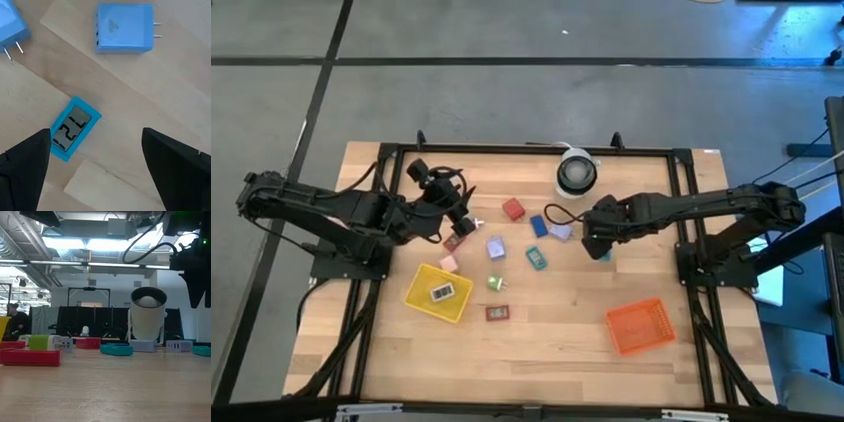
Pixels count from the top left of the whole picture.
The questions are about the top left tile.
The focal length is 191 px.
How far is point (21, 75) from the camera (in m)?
0.201
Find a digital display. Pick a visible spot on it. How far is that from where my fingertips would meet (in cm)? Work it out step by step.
Where the fingertips would meet: pixel (98, 136), depth: about 10.9 cm
Digital display: pixel (73, 127), depth: about 19.9 cm
Ahead = object depth - fingertip depth = 19.9 - 10.9 = 9.0 cm
Right of the fingertips: about -1.7 cm
Down from the fingertips: about 0.6 cm
Total distance = sqrt(ahead^2 + right^2 + down^2) = sqrt(9.0^2 + (-1.7)^2 + 0.6^2) = 9.2 cm
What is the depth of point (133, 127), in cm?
22.0
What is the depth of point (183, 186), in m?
0.071
